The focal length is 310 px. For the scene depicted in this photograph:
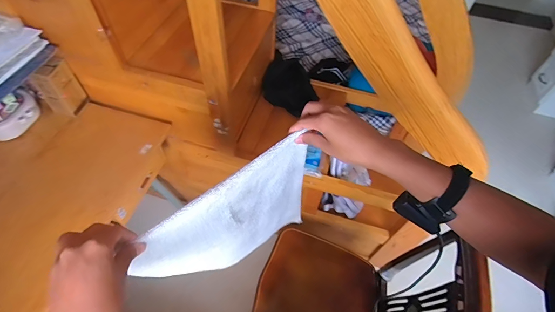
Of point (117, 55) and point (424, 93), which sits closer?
point (424, 93)

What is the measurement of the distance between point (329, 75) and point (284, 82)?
0.34m

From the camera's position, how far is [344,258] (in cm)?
111.0

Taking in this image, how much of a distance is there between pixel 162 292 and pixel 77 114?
832 mm

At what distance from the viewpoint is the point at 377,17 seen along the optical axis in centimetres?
58.1

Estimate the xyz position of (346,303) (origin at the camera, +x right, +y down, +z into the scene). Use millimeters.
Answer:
(232, 498, 1043)

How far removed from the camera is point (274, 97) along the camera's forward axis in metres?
1.31

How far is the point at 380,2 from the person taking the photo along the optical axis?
567 mm

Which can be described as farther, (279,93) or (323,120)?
(279,93)

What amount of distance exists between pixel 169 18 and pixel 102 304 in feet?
3.30

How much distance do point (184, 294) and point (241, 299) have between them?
0.27 m

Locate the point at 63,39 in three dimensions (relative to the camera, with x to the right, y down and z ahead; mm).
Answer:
(-650, -355, 939)

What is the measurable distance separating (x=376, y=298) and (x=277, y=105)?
824 millimetres

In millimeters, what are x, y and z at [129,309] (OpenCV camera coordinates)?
(-615, 637, 1282)

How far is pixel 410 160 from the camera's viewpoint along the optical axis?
0.42 m

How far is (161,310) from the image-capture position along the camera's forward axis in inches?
53.26

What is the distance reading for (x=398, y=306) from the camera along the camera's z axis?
0.93 meters

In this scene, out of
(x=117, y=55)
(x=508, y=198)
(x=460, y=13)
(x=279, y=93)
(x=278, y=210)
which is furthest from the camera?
(x=279, y=93)

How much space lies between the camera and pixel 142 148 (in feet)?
3.31

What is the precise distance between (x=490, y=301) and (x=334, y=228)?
30.33 inches

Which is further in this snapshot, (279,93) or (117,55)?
(279,93)

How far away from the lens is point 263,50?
4.127 ft

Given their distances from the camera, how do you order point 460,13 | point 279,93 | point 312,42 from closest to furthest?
point 460,13
point 279,93
point 312,42
